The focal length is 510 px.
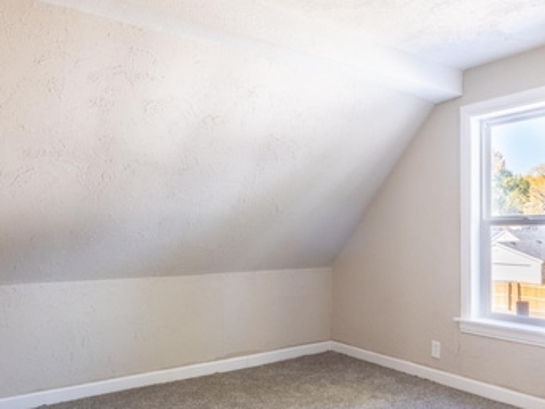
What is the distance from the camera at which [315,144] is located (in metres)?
3.50

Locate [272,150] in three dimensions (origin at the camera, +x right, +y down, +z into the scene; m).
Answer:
(0.02, -0.35, 3.41)

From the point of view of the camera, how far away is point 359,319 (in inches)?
176

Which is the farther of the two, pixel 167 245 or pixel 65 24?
pixel 167 245

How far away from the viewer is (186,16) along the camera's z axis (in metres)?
2.44

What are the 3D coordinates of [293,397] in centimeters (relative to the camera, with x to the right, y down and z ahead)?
(15, 135, 355)

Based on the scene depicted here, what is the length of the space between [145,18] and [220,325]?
8.62 feet

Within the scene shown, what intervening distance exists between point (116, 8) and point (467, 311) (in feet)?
9.18

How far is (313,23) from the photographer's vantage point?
9.17 ft

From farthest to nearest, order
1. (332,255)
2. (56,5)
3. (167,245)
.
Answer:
(332,255), (167,245), (56,5)

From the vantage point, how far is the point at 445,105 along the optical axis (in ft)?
11.9

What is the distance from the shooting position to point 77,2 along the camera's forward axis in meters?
2.28

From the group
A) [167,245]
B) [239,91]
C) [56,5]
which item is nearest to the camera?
[56,5]

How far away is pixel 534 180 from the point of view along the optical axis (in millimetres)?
3146

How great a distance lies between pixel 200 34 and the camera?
8.41 feet

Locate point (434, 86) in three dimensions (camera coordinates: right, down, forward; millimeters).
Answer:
(1094, -787, 3365)

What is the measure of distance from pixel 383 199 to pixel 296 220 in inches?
29.7

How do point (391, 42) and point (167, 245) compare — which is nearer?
point (391, 42)

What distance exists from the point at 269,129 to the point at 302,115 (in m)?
0.23

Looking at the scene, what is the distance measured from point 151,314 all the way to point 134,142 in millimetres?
1595

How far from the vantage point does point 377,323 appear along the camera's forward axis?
14.0 ft

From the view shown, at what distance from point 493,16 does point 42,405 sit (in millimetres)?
3664

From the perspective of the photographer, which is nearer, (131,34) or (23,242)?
(131,34)
